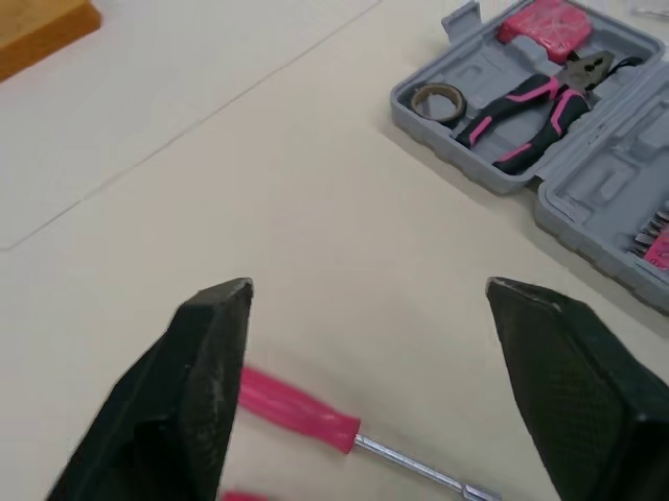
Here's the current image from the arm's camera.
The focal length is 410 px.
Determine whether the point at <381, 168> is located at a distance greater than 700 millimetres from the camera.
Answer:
No.
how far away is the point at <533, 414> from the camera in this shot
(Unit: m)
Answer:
0.079 metres.
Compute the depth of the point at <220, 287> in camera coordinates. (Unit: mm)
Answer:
94 millimetres.
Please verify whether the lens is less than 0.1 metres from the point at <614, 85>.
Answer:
No.
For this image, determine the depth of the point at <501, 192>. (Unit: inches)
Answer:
10.7 inches.
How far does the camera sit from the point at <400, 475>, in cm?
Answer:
20.7 centimetres.
